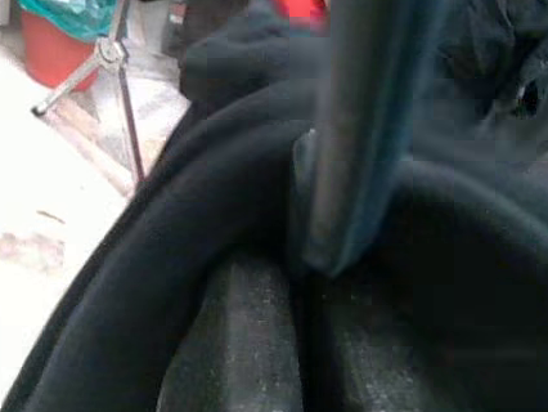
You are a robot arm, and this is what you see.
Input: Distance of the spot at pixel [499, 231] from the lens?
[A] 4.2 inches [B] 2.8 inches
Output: B
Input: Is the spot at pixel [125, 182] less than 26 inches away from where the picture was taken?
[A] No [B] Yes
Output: A
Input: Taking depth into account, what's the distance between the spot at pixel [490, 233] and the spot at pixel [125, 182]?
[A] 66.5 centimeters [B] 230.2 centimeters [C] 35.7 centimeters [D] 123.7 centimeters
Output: D
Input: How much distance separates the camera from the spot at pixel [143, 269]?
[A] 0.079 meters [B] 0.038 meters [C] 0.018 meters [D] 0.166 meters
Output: A
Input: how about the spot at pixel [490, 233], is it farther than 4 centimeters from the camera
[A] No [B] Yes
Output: B
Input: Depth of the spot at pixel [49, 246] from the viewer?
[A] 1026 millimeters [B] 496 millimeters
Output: A
